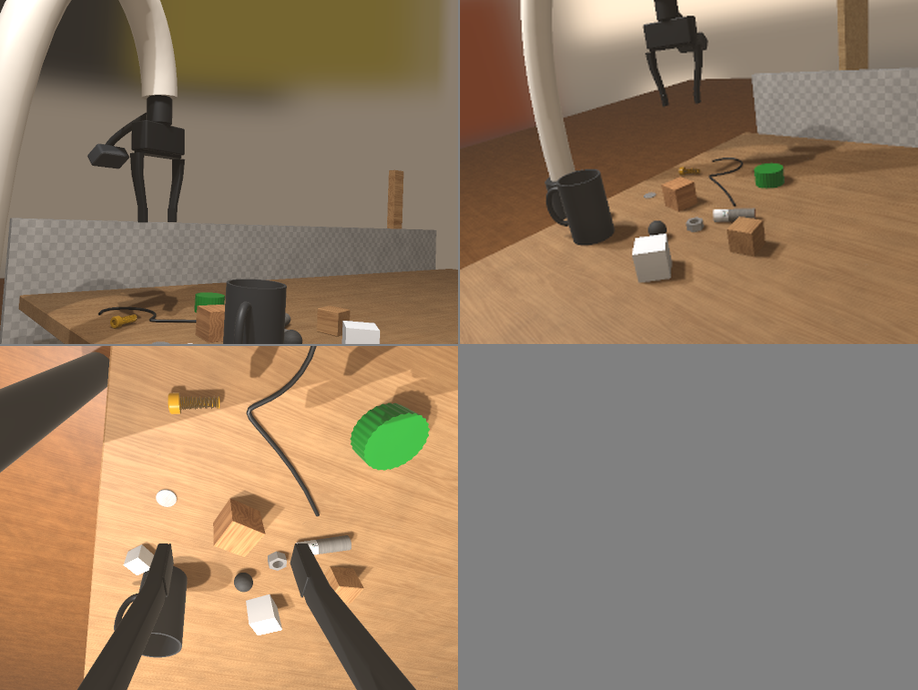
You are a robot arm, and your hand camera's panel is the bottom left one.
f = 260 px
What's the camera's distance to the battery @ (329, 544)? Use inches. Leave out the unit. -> 14.5
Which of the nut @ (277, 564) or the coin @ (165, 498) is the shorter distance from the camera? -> coin
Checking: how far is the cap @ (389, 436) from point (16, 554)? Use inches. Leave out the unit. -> 60.8
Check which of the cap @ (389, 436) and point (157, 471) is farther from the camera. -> point (157, 471)
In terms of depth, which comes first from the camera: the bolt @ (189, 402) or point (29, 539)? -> bolt @ (189, 402)
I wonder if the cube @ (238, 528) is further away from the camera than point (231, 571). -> no
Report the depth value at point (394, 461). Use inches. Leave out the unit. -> 10.8
